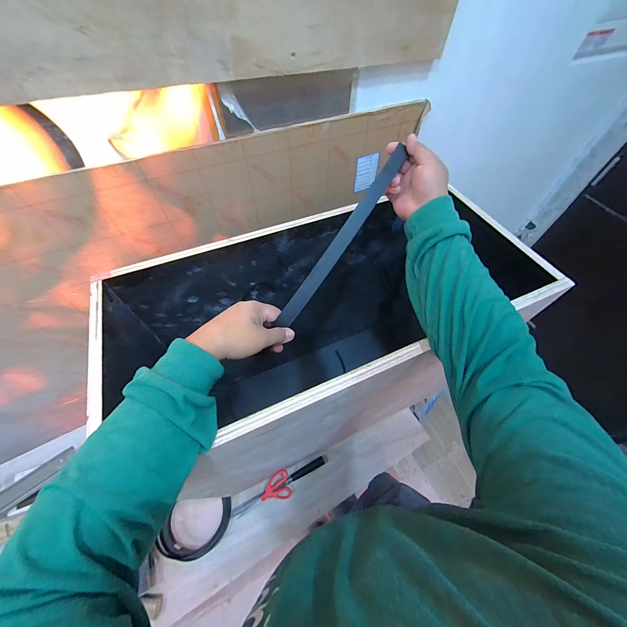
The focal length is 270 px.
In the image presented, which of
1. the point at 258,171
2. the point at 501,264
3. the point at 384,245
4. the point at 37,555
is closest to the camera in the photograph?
the point at 37,555

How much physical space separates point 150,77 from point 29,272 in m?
0.461

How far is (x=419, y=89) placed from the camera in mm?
611

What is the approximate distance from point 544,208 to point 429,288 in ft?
4.182

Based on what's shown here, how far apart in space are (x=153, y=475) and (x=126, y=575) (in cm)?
7.7

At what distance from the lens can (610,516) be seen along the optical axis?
0.559 feet

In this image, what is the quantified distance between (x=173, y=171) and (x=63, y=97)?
0.167 metres

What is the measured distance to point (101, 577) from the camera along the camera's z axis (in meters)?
0.213

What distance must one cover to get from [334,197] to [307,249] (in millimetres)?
245

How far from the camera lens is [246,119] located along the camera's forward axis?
517mm

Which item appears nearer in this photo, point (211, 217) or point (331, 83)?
point (331, 83)

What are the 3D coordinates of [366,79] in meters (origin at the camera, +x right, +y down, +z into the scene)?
(0.108, -0.481, 0.550)

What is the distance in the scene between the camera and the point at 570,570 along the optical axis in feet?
0.513

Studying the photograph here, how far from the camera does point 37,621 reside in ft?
0.608

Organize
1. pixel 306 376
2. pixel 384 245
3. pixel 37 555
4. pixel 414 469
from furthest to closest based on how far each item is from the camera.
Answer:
1. pixel 414 469
2. pixel 306 376
3. pixel 384 245
4. pixel 37 555

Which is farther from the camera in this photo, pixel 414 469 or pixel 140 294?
pixel 414 469

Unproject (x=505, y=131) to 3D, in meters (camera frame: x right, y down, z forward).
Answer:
(0.671, -0.635, 0.931)

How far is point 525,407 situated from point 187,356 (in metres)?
0.349

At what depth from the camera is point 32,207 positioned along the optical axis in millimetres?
479

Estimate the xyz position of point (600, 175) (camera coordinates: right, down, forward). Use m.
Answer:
(1.107, -0.532, 1.030)

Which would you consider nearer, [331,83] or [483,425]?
[483,425]

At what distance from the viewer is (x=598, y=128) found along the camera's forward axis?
0.952 m

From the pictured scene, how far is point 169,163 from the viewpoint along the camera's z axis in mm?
514
